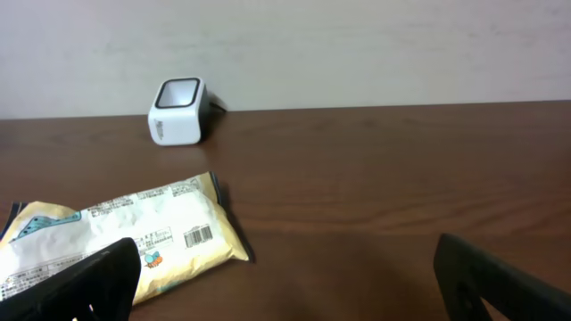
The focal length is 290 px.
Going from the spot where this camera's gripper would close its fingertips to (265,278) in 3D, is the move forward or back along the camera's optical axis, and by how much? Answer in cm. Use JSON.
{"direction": "forward", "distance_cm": 17.9}

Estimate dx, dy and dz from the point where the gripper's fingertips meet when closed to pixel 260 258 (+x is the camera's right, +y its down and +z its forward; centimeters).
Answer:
(-2.2, 6.6, 19.9)

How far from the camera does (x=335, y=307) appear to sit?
246 mm

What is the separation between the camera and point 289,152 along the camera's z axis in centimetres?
46.5

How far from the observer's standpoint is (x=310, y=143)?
0.48 m

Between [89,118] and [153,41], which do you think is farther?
[89,118]

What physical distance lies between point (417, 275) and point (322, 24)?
430 millimetres

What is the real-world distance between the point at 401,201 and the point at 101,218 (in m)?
0.32

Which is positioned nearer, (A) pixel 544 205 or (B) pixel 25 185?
(A) pixel 544 205

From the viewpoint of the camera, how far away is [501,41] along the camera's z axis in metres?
0.50

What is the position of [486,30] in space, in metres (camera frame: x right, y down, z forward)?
(0.353, -0.223, 0.496)

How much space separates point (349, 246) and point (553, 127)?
0.43 meters

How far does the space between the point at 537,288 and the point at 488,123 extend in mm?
532

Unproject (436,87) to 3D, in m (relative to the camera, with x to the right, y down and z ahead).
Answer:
(0.297, -0.138, 0.556)

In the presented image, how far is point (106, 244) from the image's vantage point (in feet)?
0.84

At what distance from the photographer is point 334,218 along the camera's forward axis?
1.094 feet

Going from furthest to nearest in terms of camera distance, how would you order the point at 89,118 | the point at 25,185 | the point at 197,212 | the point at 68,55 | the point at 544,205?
1. the point at 89,118
2. the point at 68,55
3. the point at 25,185
4. the point at 544,205
5. the point at 197,212

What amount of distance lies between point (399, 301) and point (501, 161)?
285 millimetres

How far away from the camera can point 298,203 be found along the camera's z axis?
360 millimetres

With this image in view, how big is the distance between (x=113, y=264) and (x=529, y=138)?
0.57m

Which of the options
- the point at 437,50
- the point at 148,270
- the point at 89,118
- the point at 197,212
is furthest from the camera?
the point at 89,118

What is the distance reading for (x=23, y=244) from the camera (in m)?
0.23

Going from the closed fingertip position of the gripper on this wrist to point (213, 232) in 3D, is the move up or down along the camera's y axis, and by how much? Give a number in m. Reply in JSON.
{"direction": "down", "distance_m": 0.035}

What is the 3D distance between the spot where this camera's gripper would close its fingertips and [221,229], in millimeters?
199

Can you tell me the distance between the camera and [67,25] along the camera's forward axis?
54.7cm

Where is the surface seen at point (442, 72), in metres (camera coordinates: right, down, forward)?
(0.300, -0.163, 0.539)

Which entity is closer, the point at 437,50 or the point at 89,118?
the point at 437,50
